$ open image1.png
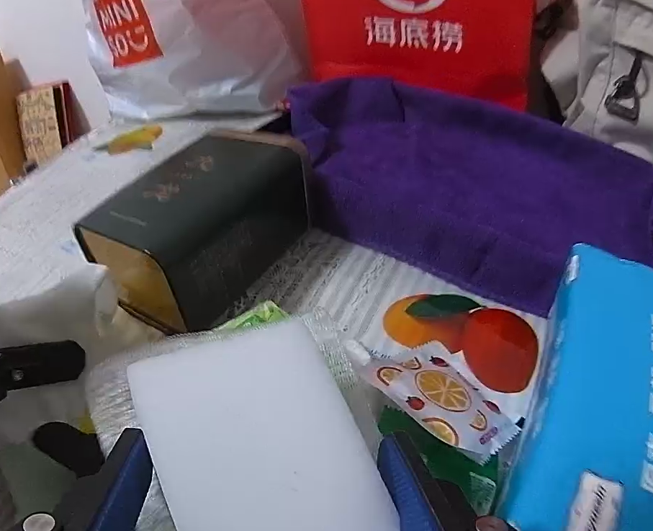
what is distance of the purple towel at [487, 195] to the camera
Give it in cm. 31.1
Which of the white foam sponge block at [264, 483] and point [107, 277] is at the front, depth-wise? white foam sponge block at [264, 483]
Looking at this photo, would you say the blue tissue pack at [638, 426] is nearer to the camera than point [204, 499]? no
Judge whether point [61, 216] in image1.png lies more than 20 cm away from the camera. yes
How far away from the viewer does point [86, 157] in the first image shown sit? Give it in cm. 42.7
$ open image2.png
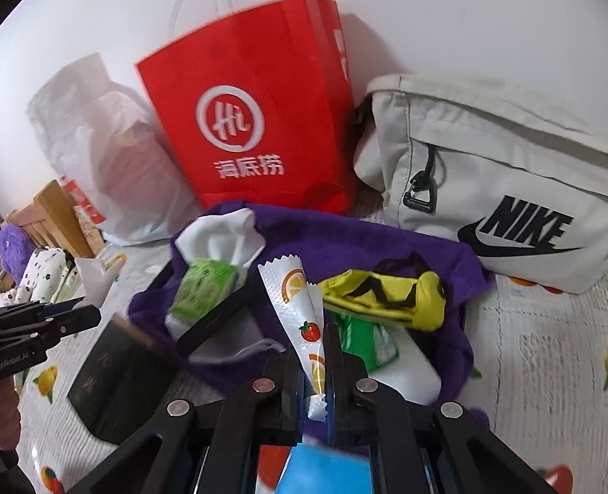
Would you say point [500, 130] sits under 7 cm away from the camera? no
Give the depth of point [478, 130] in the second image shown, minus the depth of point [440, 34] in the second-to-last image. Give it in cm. -19.1
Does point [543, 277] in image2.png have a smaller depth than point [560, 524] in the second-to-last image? no
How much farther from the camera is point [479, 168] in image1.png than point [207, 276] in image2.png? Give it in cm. 7.7
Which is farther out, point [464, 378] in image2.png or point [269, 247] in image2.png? point [269, 247] in image2.png
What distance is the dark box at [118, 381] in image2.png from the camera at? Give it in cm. 17.9
